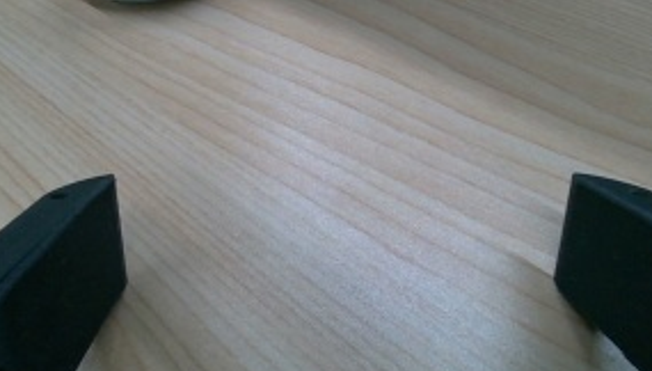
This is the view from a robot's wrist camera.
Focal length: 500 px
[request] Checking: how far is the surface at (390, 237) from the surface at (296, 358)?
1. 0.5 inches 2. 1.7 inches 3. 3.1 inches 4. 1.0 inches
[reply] 2.
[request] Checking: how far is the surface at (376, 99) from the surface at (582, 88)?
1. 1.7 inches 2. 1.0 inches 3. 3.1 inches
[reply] 3.
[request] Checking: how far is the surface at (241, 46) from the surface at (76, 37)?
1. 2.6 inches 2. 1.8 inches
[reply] 1.
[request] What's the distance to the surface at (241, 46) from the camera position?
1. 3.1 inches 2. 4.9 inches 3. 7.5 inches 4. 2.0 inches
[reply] 3.
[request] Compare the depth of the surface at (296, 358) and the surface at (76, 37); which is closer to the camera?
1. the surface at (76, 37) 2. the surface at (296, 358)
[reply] 2.
